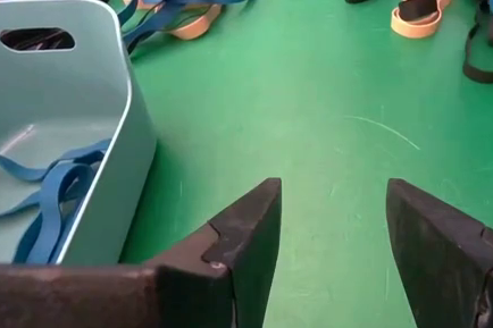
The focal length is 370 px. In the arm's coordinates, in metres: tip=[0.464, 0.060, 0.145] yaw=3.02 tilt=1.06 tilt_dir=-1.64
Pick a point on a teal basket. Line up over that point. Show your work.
Teal basket: at (30, 103)
Spot straight below the gripper: (342, 321)
Error right in the picture: about -0.258 m
Error up in the picture: about 0.167 m
Picture right, in the arm's axes = (cos(yaw), sin(yaw)) = (cos(3.02), sin(3.02)) = (-0.993, 0.121)
Picture up, in the arm's axes = (-sin(yaw), cos(yaw)) = (-0.121, -0.993)
Move = error right * picture right + error up * picture up = -0.258 * (-0.993, 0.121) + 0.167 * (-0.121, -0.993) = (0.236, -0.197) m
Target = tip + move = (0.464, 0.060) + (0.236, -0.197) = (0.700, -0.137) m
Length of the move = sqrt(0.236^2 + (-0.197)^2) = 0.307 m
Lined up before the move (within 0.02 m)? 0.307 >= 0.02, so no
